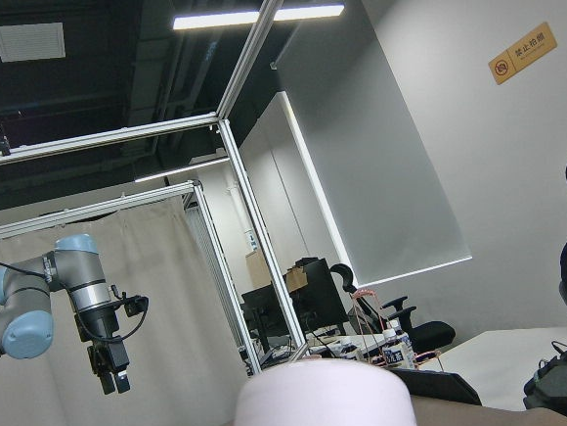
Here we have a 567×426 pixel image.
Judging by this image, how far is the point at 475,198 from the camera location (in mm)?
3098

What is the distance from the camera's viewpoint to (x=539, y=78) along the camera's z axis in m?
2.515

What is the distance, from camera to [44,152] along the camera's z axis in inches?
51.73

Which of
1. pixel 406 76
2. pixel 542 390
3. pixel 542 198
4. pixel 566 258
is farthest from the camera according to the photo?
pixel 406 76

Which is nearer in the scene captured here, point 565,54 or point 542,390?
point 542,390

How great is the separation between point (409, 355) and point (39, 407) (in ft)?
4.555

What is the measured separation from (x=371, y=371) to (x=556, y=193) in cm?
289.5

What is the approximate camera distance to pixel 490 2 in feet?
8.759

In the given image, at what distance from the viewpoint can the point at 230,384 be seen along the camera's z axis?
191.2 centimetres

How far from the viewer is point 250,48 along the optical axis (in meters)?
1.243

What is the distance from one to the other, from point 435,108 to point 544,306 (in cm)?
149.2

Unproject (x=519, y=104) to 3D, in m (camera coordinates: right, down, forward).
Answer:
(1.393, -0.641, 2.654)

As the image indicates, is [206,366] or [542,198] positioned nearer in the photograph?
[206,366]

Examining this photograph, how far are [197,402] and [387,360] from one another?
1037 millimetres

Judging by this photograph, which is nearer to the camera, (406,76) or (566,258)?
(566,258)

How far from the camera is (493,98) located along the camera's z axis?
280.3 centimetres

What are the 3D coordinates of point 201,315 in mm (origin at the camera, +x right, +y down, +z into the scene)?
(-353, 444, 1958)

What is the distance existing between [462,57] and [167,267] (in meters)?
2.299

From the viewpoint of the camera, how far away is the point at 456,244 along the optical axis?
3.373 m

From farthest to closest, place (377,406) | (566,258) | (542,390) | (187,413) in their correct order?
(187,413) > (566,258) > (542,390) > (377,406)

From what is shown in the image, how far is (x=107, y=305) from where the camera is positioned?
0.901 metres

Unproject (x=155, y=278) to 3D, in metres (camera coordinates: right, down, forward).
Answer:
(-0.547, 0.281, 1.942)

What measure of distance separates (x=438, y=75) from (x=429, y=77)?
0.256 ft
